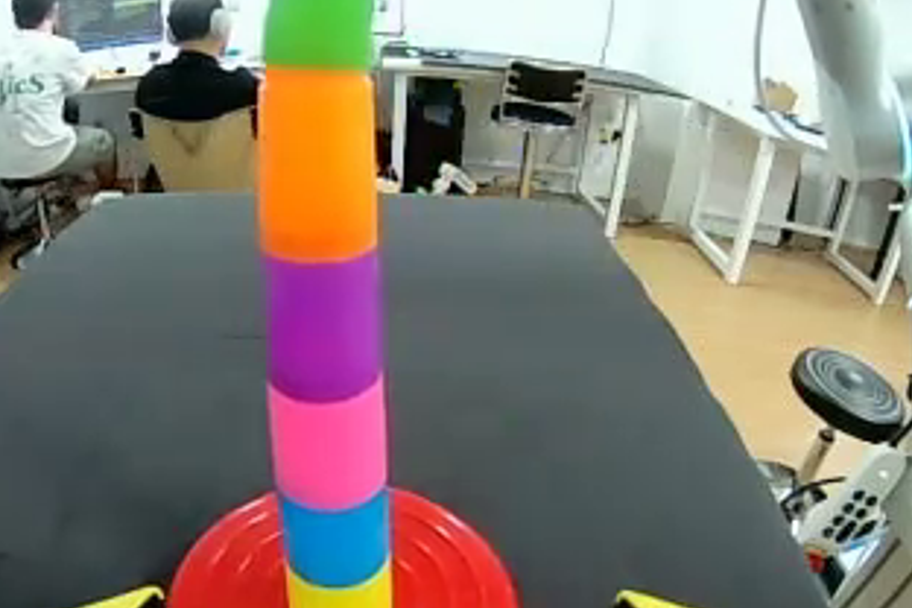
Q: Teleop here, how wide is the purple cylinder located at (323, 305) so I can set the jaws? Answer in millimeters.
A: I'd estimate 33 mm.
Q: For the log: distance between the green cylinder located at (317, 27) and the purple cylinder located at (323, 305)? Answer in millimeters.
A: About 74 mm, straight-line.
